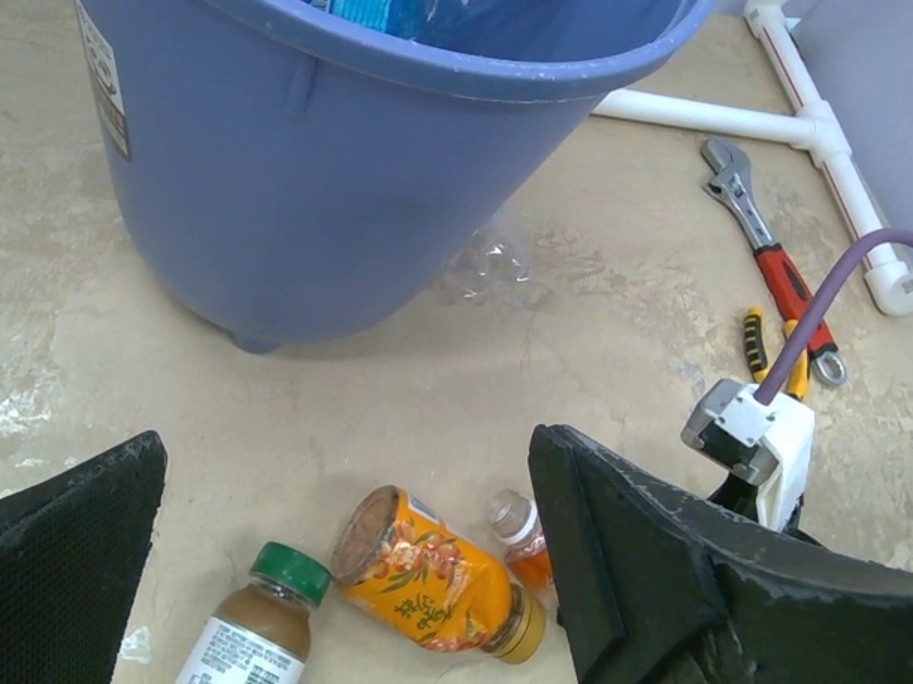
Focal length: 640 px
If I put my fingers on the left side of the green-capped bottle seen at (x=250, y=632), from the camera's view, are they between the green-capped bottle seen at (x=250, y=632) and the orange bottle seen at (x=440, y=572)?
No.
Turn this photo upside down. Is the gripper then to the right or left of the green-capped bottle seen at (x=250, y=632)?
Left.
